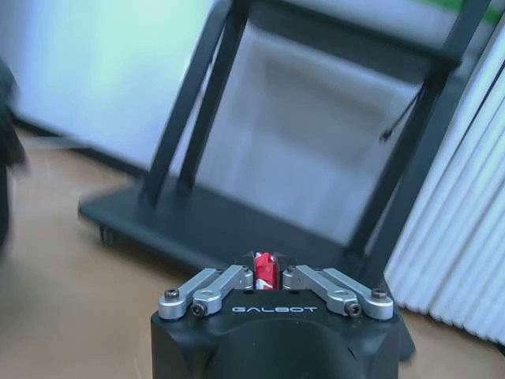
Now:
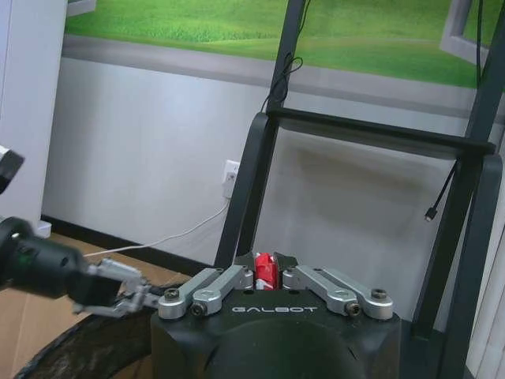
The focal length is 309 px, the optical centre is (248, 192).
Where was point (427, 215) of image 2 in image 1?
[382, 137]
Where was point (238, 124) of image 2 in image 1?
[202, 18]
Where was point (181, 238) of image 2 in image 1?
[128, 140]
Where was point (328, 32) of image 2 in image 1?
out of view
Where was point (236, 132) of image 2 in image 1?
[199, 27]
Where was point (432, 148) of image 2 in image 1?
[400, 60]
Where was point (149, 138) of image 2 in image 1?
[99, 21]
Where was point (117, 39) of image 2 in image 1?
out of view
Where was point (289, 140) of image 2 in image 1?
[256, 45]
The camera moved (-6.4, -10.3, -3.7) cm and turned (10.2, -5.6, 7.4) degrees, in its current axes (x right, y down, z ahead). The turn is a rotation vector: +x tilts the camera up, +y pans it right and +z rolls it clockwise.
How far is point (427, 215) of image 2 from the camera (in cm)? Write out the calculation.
Match in image 1: (382, 137)
Lens distortion: small
Corrected for the turn = (382, 137) rotated by (-10.2, 5.6, -7.4) degrees = (411, 172)
Disparity in y = 172 - 215 = -43 px
Pixels from centre = 172 - 192 = -20 px
Depth = (focal length × move down - pixels from centre × move ahead) / disparity = (309 × (-10.3) - (-20) × (-3.7)) / (-43) = (-3182.7 - 74) / (-43) = -3256.7 / (-43) = 75.7 cm
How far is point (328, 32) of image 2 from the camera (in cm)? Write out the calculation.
Match in image 1: out of view, so can't triangulate
Estimated depth ≈ 93.7 cm
